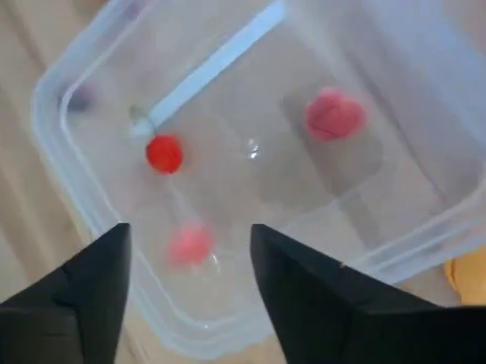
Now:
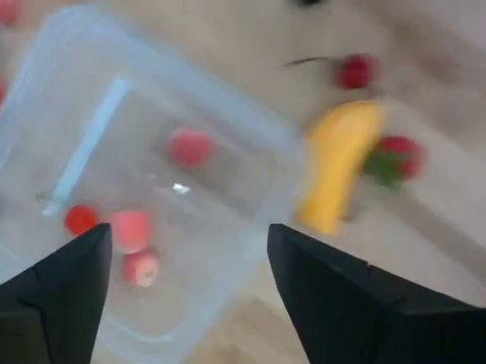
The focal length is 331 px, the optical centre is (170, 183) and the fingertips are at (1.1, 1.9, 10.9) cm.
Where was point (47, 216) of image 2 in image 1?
[132, 135]
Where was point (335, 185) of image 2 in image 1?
out of view
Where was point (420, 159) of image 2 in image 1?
out of view
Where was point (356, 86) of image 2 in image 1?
out of view
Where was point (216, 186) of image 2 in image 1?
[341, 177]
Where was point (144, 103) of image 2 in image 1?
[298, 45]
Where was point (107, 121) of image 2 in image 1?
[242, 51]
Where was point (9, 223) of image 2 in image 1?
[93, 125]
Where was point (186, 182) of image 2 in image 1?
[301, 162]
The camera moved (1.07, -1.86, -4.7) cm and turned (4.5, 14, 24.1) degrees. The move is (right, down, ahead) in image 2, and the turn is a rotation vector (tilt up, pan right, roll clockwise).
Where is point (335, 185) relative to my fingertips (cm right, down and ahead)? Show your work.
Match in image 1: out of view, so can't triangulate
Estimated depth ≈ 22.2 cm
Right of the camera = (x - centre x) · depth / focal length = (335 - 170) · 22.2 / 331 = 11.1 cm
Down from the camera = (y - centre y) · depth / focal length = (185 - 183) · 22.2 / 331 = 0.1 cm
From the fingertips = (right, down, depth) - fingertips = (11.1, 0.1, 22.2) - (1.1, 1.9, 10.9) = (10.0, -1.8, 11.3) cm
Would closing now pinch that exact spot? no
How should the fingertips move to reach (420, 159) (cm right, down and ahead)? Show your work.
Match in image 1: out of view, so can't triangulate
Estimated depth ≈ 23.7 cm
Right of the camera ≈ 18.1 cm
Down from the camera ≈ -1.7 cm
From the fingertips = (right, down, depth) - fingertips = (18.1, -1.7, 23.7) - (1.1, 1.9, 10.9) = (17.0, -3.6, 12.8) cm
Would closing now pinch that exact spot? no
